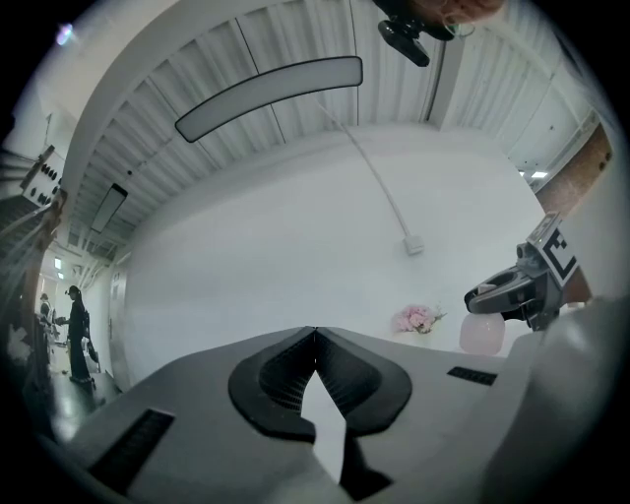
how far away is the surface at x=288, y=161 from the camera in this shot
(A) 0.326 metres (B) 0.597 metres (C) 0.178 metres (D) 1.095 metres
D
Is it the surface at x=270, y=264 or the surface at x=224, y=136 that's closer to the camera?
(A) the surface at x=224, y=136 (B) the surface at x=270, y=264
B
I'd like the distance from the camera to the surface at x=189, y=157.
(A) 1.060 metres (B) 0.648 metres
A
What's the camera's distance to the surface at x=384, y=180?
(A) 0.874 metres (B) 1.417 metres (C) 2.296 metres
A
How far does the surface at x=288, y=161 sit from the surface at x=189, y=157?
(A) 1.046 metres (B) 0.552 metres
A
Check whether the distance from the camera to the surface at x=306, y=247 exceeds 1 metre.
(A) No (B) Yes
A
